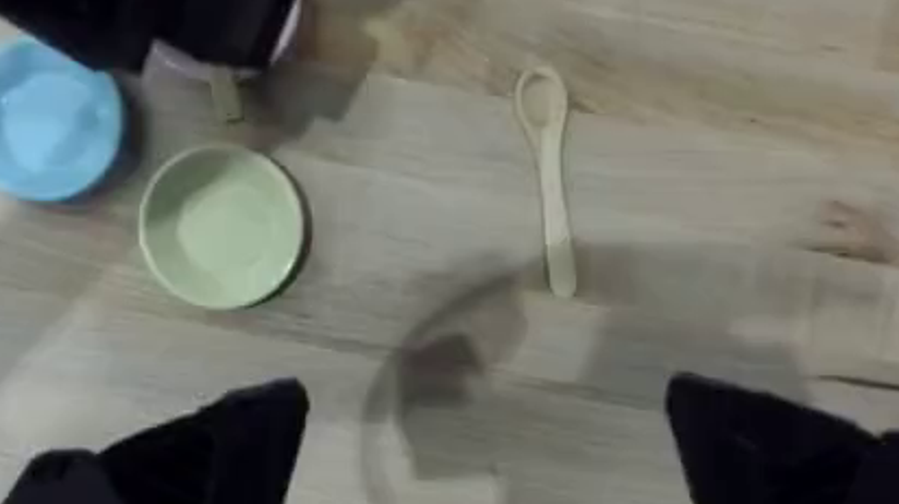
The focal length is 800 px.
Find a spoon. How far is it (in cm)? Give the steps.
Position in the image: (542, 90)
Opposite edges: (540, 68), (549, 282)
Size in pixels = sqrt((549 - 540)^2 + (282 - 68)^2) = 214 px
Actual size: about 10.2 cm
Depth = focal length * actual size / size in pixels = 800 * 10.2 / 214 = 38.1 cm
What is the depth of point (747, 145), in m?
0.385
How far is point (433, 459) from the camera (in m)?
0.397
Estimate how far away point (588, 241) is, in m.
0.389
